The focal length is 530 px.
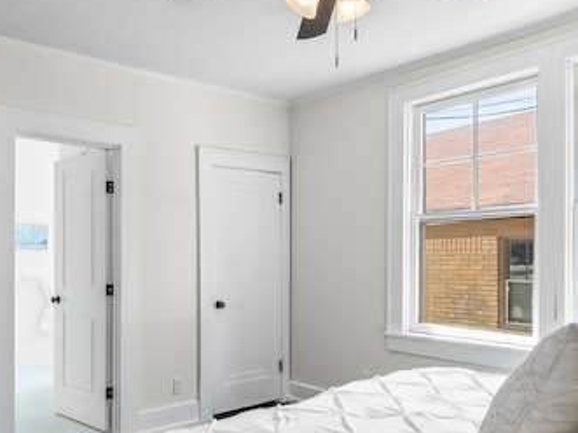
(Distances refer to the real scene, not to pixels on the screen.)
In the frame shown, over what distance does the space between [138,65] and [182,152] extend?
653 mm

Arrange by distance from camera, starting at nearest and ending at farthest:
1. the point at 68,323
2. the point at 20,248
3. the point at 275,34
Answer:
the point at 275,34 < the point at 68,323 < the point at 20,248

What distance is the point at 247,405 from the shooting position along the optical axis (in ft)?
13.4

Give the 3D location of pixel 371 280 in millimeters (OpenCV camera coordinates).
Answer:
(552, 459, 3872)

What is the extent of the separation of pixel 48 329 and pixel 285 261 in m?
3.11

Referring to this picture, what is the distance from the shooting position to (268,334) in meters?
4.24

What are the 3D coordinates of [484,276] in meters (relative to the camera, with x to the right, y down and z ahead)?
(1.16, 0.38, 3.48)

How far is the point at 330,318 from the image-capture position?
13.4ft

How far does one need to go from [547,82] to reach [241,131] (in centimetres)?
197

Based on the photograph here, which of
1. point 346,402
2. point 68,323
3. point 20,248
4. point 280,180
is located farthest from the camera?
point 20,248

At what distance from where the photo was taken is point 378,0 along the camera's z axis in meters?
2.82

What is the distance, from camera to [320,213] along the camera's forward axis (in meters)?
4.23

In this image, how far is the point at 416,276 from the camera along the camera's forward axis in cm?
376

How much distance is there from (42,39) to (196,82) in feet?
3.84

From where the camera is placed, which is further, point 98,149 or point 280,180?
point 280,180

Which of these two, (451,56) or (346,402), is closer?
(346,402)

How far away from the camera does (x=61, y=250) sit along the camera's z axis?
149 inches

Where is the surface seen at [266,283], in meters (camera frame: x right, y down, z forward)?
(-0.20, 0.54, 4.25)

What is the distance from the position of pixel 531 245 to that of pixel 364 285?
3.55 ft

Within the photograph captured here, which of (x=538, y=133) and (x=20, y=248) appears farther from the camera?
(x=20, y=248)

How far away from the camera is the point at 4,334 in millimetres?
2749

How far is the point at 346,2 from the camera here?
2026mm

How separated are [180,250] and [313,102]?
1588 mm
